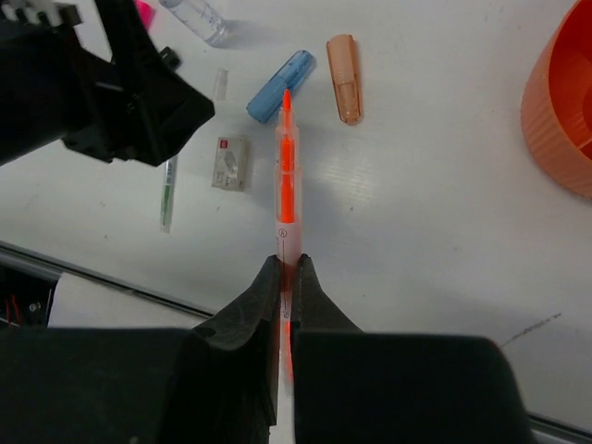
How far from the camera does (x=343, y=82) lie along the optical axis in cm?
34.4

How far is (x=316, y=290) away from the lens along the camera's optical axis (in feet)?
0.340

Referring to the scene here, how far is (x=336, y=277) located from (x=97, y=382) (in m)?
0.328

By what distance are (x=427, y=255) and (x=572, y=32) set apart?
19.3cm

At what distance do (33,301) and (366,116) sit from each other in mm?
475

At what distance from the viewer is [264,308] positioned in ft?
0.297

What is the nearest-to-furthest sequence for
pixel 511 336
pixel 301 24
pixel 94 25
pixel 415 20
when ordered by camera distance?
pixel 511 336 → pixel 415 20 → pixel 301 24 → pixel 94 25

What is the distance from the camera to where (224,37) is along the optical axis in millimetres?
395

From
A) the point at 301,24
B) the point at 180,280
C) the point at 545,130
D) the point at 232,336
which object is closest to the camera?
the point at 232,336

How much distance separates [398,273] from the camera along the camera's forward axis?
0.335 m

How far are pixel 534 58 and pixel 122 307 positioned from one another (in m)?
0.489

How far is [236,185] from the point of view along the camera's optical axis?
1.223 feet

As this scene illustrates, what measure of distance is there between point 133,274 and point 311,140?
0.862 ft

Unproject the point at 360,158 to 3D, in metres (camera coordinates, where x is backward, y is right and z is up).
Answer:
(-0.348, 0.054, 0.058)

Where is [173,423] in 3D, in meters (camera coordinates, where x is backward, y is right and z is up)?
(-0.032, -0.011, -0.018)

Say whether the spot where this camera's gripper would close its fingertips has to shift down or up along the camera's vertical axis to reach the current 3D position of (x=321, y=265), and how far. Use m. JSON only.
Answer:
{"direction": "down", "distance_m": 0.027}

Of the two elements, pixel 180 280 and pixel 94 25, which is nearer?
pixel 180 280

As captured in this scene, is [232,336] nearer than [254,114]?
Yes

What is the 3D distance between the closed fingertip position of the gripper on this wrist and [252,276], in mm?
240

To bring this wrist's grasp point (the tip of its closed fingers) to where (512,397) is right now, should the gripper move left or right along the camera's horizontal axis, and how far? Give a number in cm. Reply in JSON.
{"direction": "right", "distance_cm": 2.4}

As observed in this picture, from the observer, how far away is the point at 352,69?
341mm

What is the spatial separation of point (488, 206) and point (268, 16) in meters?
0.293

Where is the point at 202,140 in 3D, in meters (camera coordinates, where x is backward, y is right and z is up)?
(-0.404, -0.114, 0.088)

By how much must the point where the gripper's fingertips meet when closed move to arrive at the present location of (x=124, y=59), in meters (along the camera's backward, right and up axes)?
(-0.053, -0.095, 0.109)

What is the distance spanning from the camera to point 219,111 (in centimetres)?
39.8

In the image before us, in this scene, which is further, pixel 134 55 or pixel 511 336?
pixel 511 336

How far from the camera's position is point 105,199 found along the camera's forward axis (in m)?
0.443
